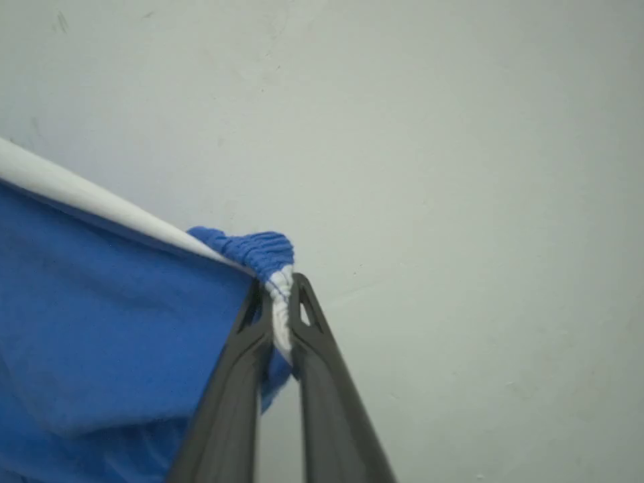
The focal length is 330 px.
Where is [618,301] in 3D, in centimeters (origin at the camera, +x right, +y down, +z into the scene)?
(15.0, 3.1, 18.1)

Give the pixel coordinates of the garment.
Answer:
(55, 323)

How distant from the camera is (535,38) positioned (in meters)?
0.20

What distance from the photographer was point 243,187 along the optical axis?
0.18 metres

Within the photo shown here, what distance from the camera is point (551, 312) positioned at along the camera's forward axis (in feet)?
0.60

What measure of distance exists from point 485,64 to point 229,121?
0.466 feet

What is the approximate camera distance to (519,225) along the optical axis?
0.589 feet

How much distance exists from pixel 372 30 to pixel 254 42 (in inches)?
2.49

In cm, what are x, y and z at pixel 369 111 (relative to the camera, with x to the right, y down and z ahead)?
(2.5, -6.9, 17.8)

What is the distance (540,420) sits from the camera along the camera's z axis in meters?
0.19

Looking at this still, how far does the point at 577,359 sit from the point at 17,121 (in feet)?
1.17

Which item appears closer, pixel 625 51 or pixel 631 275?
pixel 631 275

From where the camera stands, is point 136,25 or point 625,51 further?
point 625,51

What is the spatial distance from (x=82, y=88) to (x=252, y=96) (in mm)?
107

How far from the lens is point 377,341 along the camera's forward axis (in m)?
0.19

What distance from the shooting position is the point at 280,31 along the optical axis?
0.18 m

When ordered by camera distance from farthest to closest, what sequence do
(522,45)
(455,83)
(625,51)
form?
1. (625,51)
2. (522,45)
3. (455,83)

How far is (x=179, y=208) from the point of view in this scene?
0.19m
